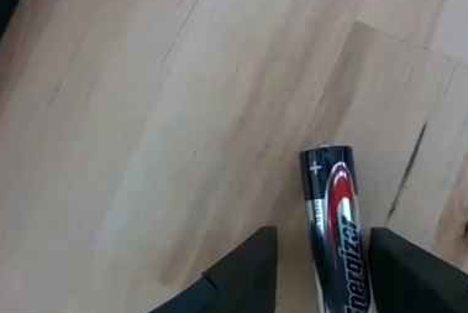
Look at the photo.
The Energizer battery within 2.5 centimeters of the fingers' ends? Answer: yes
